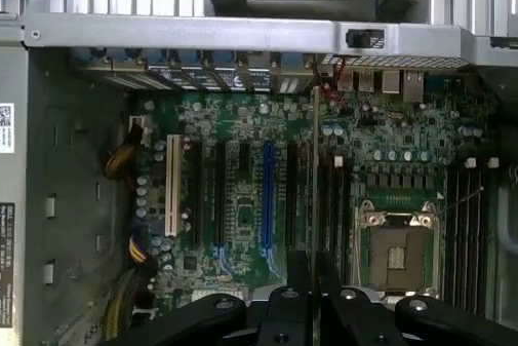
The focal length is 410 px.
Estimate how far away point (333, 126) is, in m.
0.356
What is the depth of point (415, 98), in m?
0.329
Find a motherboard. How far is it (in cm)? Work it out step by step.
Location: (229, 170)
Edges: (136, 201), (446, 181)
Size in pixels = sqrt((446 - 136)^2 + (201 - 181)^2) = 311 px
Real size: about 27.2 cm
Depth = focal length * real size / size in pixels = 410 * 27.2 / 311 = 35.9 cm
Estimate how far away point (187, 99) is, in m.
0.354
